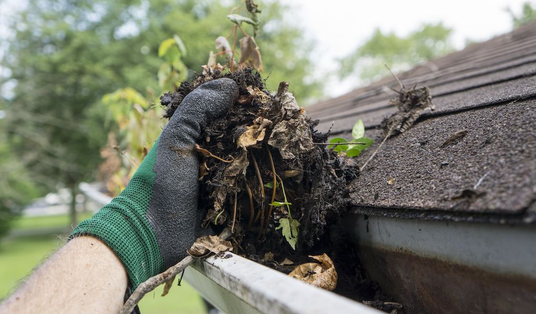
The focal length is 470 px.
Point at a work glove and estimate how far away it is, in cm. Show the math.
Location: (161, 191)
Endpoints: (131, 286), (221, 78)
Span in pixels = sqrt((221 - 131)^2 + (286 - 78)^2) = 227 px
Real span ≈ 19.0 cm
Depth = focal length * real span / span in pixels = 470 * 19.0 / 227 = 39.3 cm
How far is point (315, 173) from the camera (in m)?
0.40
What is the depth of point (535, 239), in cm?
25.7
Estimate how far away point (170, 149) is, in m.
0.40
